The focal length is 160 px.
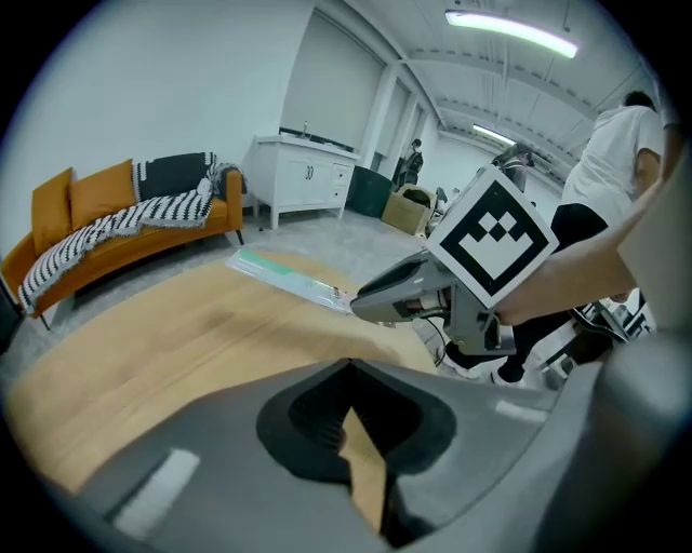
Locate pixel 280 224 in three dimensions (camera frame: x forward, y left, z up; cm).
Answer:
(155.0, 70.5, 57.7)

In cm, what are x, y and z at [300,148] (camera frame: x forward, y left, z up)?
(111.7, 41.4, 110.4)

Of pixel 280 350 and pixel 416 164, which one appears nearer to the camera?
pixel 280 350

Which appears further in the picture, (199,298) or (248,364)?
(199,298)

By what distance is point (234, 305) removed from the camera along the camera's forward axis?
0.23 m

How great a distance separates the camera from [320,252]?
1307 mm

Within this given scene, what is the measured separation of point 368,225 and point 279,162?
1.35 metres

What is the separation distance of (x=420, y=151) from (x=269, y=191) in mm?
3402

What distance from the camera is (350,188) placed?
2434 mm

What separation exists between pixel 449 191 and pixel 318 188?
4.39 meters

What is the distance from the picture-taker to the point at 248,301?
0.814ft

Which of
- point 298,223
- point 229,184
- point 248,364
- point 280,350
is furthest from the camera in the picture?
point 298,223

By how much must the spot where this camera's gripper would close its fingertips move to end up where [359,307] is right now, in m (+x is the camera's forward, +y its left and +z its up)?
(0.061, -0.002, 0.025)

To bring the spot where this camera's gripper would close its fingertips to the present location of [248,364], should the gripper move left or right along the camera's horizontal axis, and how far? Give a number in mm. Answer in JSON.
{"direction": "left", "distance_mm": 137}

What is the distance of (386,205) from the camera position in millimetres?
2318

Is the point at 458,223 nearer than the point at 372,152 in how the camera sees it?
Yes

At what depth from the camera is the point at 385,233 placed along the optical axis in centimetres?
204.9

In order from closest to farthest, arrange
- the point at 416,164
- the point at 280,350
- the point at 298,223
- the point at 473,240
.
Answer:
the point at 473,240 < the point at 280,350 < the point at 298,223 < the point at 416,164

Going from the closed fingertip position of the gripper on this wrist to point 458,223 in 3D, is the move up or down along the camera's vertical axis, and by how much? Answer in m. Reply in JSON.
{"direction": "up", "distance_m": 0.088}

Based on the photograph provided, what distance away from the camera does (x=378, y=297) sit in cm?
15.9

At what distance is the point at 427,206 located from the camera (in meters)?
2.08

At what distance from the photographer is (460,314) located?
11.0 centimetres

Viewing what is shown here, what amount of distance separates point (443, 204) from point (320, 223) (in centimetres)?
243.2

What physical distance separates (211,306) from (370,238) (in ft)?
5.67

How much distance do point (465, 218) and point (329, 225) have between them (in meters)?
1.85

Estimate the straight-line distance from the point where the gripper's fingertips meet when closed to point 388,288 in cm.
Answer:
7.1

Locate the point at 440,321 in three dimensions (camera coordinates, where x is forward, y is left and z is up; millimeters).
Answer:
(1012, -614, -277)
